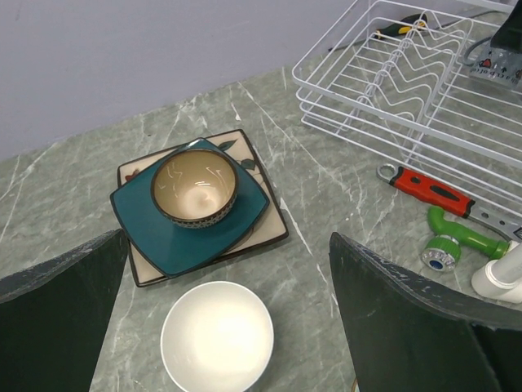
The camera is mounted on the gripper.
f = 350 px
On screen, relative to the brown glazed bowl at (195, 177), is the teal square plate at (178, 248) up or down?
Down

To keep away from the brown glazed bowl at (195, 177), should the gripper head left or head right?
Right

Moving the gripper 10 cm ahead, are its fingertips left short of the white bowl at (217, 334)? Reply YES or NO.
NO

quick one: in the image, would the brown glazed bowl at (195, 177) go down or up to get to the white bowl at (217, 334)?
Down

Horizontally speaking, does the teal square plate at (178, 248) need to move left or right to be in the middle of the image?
Right

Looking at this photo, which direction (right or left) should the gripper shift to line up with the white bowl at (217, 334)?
Left

